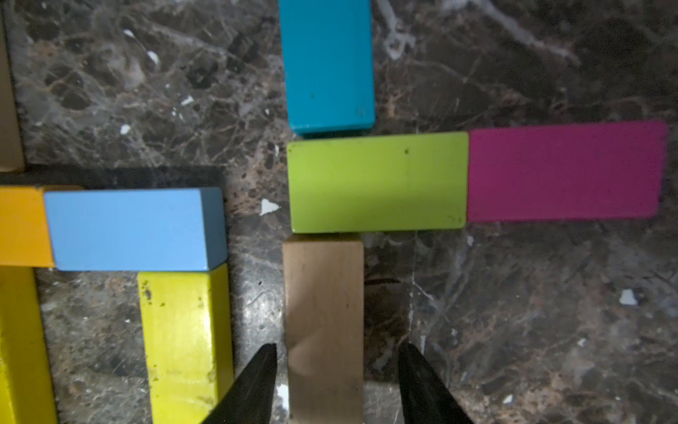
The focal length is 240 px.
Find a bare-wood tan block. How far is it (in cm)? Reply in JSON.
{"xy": [321, 261], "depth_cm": 8.6}
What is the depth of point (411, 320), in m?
0.102
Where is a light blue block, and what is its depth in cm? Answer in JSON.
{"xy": [114, 230], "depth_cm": 8.8}
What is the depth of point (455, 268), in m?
0.098
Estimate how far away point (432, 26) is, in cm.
8.6
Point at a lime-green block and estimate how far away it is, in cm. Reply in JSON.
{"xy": [387, 183], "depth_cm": 8.1}
